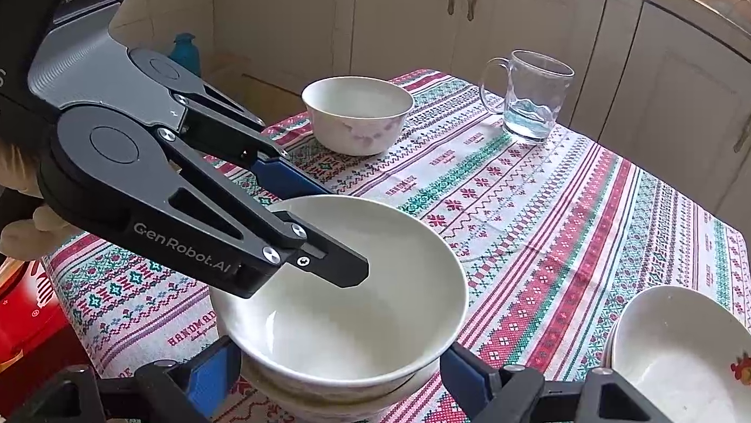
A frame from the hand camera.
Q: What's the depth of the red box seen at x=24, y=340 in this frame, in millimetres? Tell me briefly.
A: The red box seen at x=24, y=340 lies at roughly 343 millimetres from the camera.
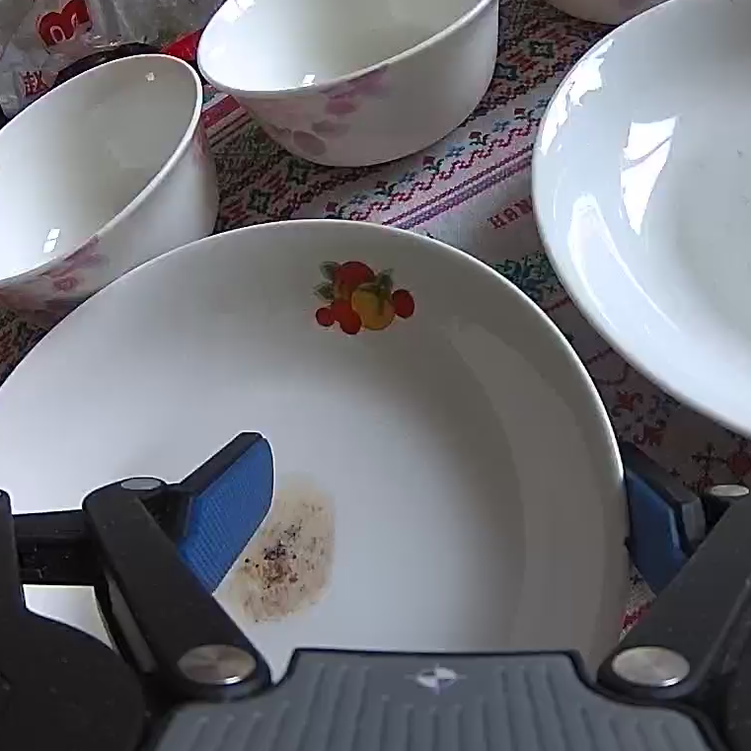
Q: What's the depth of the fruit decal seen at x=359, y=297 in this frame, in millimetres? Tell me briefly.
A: The fruit decal seen at x=359, y=297 lies at roughly 179 millimetres from the camera.
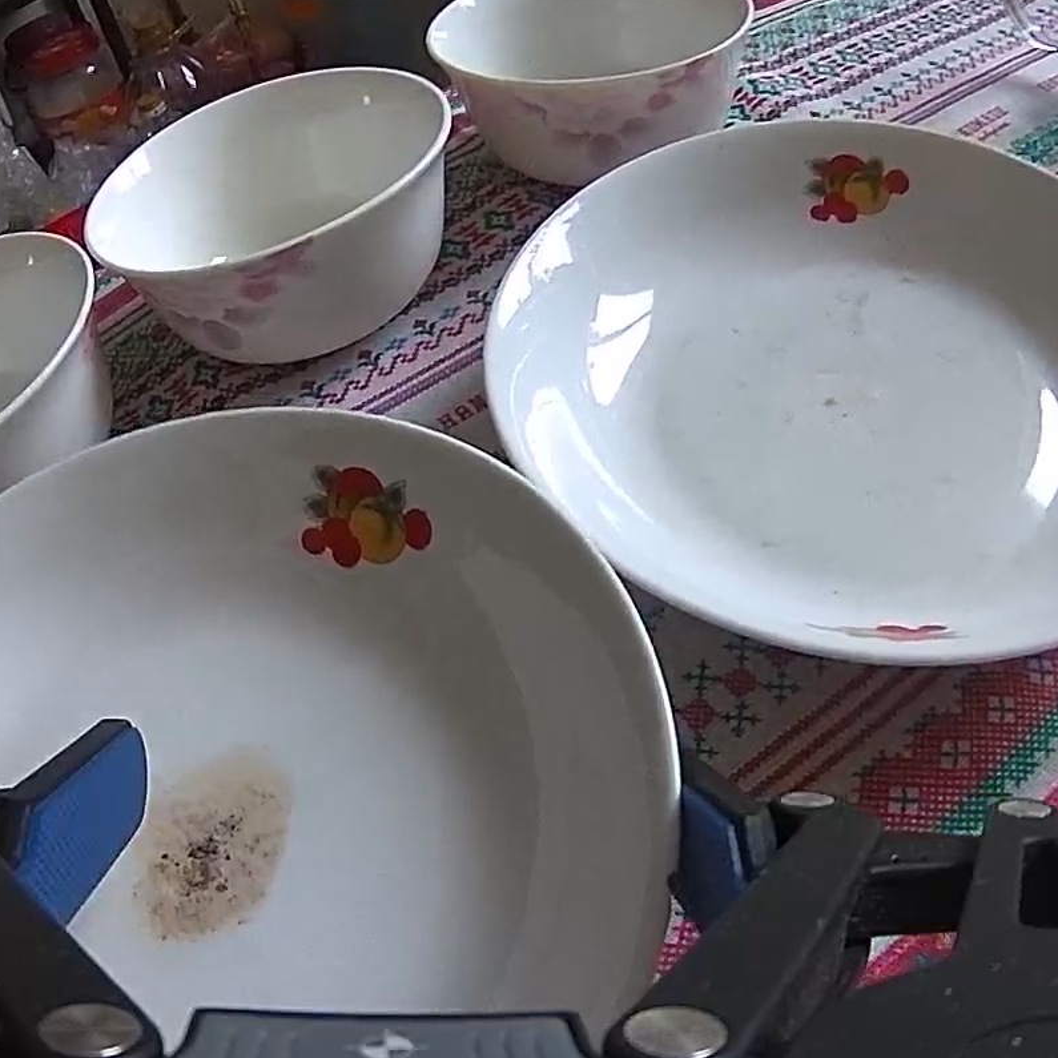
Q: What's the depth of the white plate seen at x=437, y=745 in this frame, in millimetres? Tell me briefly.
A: The white plate seen at x=437, y=745 lies at roughly 159 millimetres from the camera.
